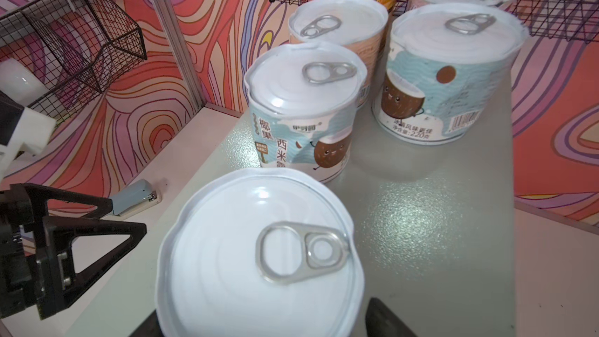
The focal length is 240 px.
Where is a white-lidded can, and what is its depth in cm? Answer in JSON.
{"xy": [260, 275], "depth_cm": 7.7}
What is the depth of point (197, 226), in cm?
8.9
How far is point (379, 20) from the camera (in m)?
0.174
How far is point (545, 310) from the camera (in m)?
0.402
